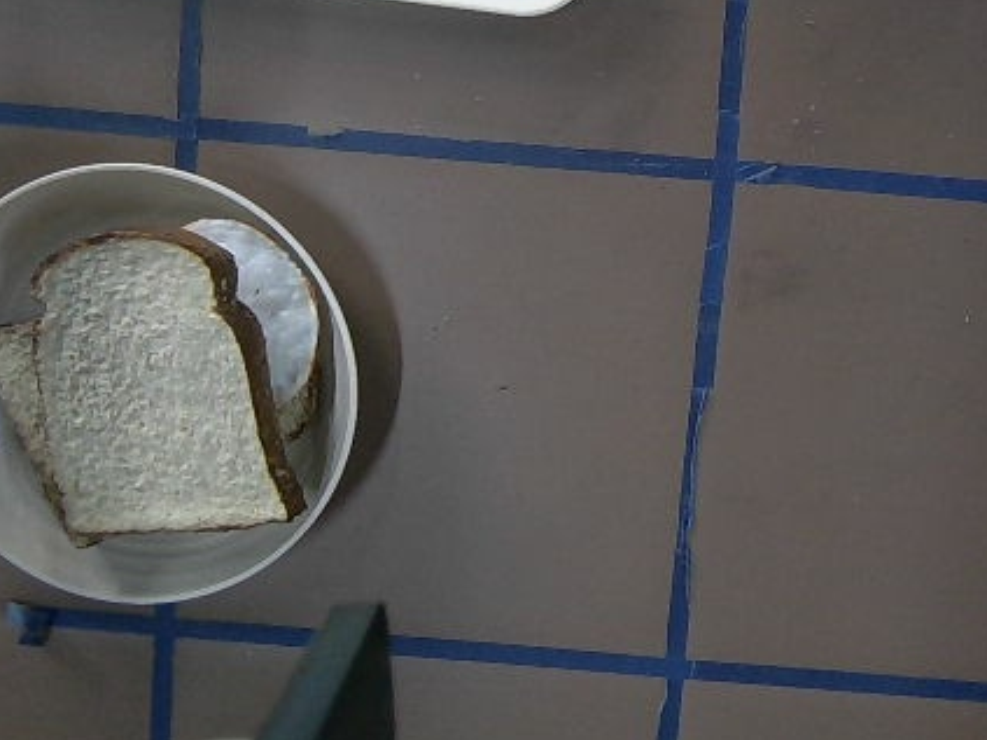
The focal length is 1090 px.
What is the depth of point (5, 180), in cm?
49.0
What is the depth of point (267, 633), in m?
0.511
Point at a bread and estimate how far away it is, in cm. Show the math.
Position in the image: (148, 428)
Endpoints: (95, 239), (167, 529)
Span in pixels = √((167 - 95)² + (529 - 239)²) = 299 px
Physical span ≈ 12.9 cm
Distance from the camera = focal length · physical span / span in pixels = 1090 · 12.9 / 299 = 47.0 cm
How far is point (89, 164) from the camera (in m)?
0.490
